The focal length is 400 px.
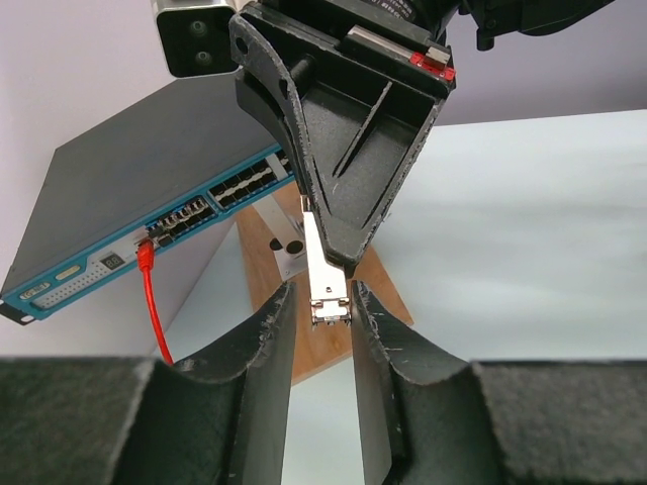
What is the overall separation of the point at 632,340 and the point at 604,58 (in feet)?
1.515

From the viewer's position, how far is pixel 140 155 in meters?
0.435

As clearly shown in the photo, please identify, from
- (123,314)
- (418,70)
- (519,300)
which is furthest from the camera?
(123,314)

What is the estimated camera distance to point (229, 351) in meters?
0.086

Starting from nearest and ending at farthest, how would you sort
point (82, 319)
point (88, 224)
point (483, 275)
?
point (88, 224)
point (483, 275)
point (82, 319)

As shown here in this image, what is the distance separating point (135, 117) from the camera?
0.514 metres

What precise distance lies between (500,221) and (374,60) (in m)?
0.458

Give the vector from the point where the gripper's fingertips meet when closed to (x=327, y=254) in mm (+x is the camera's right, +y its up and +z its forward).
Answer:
(2, 14, 6)

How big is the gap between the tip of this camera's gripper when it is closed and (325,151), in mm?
63

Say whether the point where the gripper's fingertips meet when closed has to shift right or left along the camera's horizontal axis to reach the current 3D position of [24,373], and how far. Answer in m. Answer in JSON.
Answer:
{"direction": "left", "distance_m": 0.024}

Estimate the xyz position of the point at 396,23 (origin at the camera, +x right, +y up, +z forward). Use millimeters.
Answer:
(31, 99, 175)

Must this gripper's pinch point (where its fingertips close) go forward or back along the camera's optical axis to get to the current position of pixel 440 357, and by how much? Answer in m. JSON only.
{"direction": "back", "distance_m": 0.067}

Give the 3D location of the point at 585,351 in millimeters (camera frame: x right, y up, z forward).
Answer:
(282, -115, 426)

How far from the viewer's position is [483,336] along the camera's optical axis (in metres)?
0.478

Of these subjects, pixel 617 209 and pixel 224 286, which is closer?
pixel 617 209

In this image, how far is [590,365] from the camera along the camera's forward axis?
0.034 m

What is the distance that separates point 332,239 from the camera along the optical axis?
0.506 feet

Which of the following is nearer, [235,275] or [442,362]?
[442,362]

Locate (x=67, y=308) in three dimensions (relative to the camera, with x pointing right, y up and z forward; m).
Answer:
(-0.387, -0.094, 0.583)

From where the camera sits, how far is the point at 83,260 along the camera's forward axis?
1.168 ft

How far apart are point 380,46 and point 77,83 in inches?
23.05

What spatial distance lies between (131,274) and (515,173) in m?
0.645

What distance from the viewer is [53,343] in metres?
0.570

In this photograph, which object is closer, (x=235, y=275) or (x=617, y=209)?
(x=617, y=209)

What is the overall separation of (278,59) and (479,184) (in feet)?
1.712

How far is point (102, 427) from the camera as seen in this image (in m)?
0.031

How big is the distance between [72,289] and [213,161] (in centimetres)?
18.7
